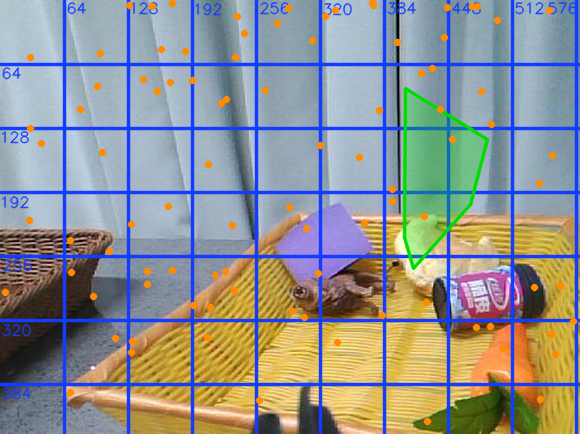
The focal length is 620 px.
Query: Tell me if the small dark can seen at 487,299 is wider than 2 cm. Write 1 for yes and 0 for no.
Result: 1
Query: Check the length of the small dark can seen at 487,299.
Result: About 8.9 cm.
